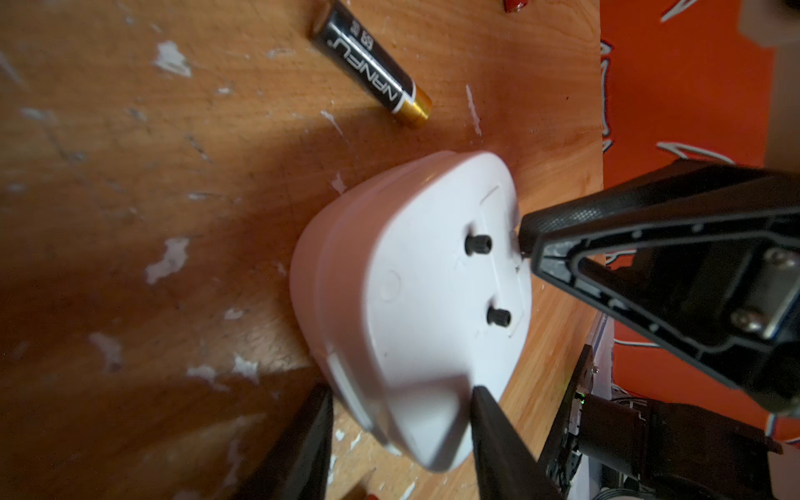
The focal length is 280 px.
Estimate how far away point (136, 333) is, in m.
0.06
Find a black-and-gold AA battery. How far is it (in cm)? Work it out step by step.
Location: (372, 64)
Opposite edges: (358, 82), (387, 52)
Apparent span = sqrt((387 - 358)**2 + (82 - 52)**2) = 42 px
Physical span ~ 1.3 cm
Depth = focal length * physical span / apparent span = 280 * 1.3 / 42 = 8.7 cm
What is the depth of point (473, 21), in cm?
15.9
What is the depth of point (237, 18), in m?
0.07
